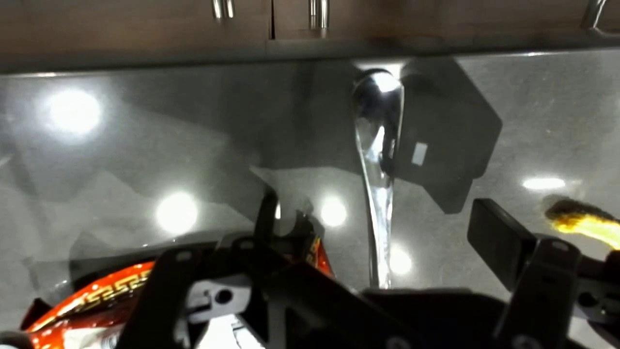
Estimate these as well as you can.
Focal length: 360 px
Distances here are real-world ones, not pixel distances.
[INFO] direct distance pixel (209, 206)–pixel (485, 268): 152 millimetres
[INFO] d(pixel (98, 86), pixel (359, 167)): 110 millimetres
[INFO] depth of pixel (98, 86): 136 millimetres
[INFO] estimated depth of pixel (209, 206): 165 millimetres
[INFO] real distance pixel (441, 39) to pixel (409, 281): 127 millimetres
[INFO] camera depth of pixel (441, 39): 144 millimetres
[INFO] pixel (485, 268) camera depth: 197 millimetres
